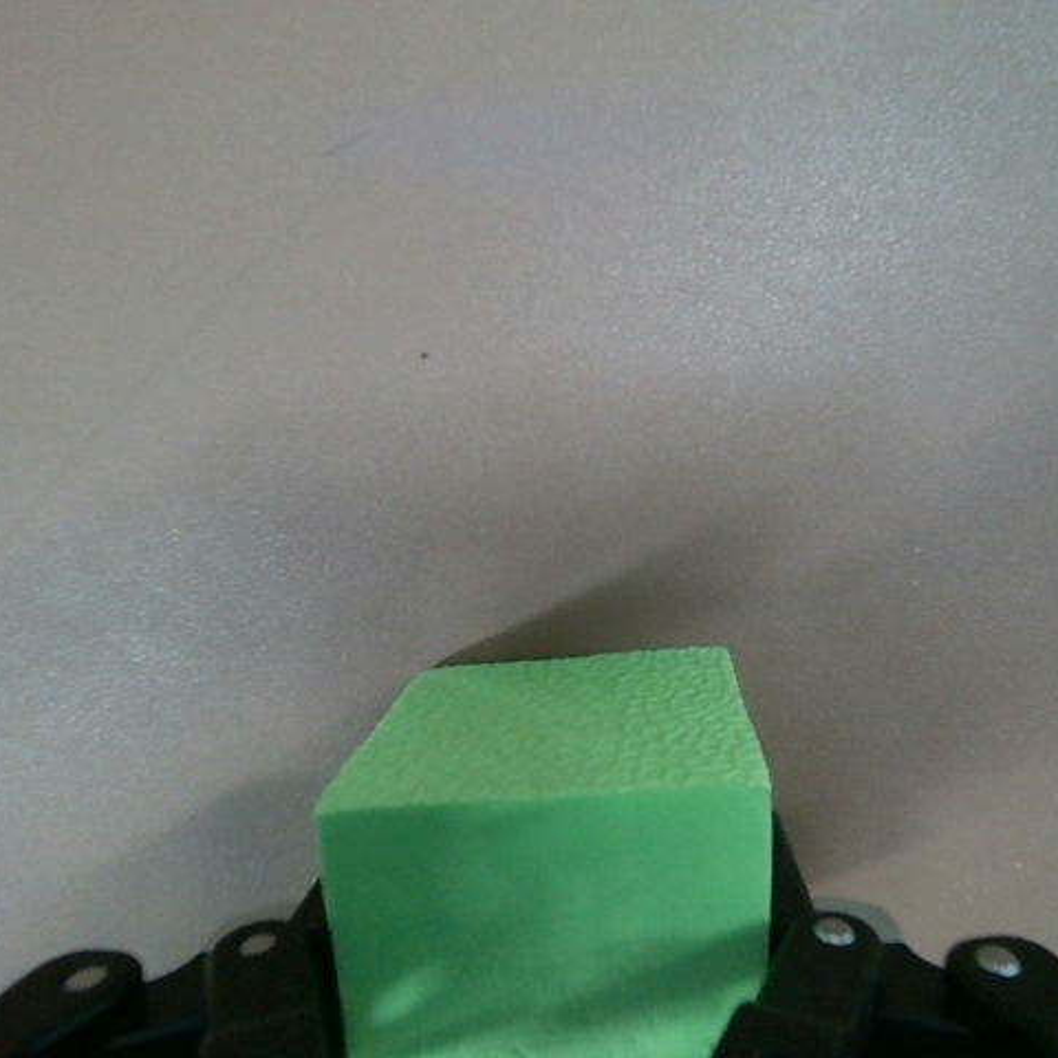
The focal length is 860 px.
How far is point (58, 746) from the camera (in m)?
0.178
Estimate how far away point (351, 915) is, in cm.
11.2
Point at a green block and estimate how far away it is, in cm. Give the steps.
Location: (545, 832)
Edges: (322, 853), (770, 853)
Apparent size = 770 - 322 = 448 px
Actual size ≈ 5.8 cm
Distance from the camera = focal length · actual size / apparent size = 860 · 5.8 / 448 = 11.1 cm
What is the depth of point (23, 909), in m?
0.185
